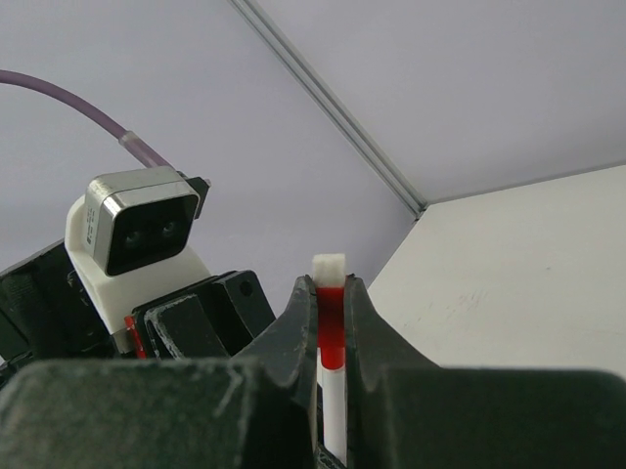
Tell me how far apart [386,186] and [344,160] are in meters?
0.11

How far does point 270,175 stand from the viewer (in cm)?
79.3

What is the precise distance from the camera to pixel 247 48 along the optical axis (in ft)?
2.59

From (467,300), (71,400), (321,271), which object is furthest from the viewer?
(467,300)

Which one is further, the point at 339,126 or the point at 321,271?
the point at 339,126

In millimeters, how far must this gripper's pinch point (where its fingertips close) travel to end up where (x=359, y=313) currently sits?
43

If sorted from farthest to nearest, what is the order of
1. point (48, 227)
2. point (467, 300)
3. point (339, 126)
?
point (339, 126) → point (48, 227) → point (467, 300)

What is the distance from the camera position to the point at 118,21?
0.71 meters

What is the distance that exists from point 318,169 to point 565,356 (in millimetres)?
563

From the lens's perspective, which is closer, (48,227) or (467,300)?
(467,300)

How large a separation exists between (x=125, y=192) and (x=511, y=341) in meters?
0.41

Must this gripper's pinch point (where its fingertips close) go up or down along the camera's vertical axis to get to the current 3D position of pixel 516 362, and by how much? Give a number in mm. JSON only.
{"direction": "down", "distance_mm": 109}

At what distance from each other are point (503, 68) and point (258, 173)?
438mm

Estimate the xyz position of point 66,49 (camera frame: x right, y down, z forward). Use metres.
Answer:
(-0.382, -0.288, 0.675)

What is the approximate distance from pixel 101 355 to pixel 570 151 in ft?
2.00

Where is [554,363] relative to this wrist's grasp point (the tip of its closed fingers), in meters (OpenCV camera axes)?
(0.217, 0.101, 0.227)

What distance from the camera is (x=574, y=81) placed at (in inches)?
19.66

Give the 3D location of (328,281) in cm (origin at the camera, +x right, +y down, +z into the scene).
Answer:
(0.5, 1.5, 13.5)

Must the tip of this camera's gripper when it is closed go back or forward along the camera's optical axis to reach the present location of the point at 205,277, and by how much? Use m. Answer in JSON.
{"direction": "forward", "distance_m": 0.073}

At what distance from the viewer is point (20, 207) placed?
25.13 inches

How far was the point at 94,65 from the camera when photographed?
68.9cm

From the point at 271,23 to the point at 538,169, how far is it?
1.777 ft

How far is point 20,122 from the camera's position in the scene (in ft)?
2.12

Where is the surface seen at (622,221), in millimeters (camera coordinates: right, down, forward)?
(340, -15, 441)

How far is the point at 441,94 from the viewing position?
0.65 metres

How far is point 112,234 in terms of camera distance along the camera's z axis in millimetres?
174

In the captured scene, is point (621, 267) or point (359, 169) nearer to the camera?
point (621, 267)
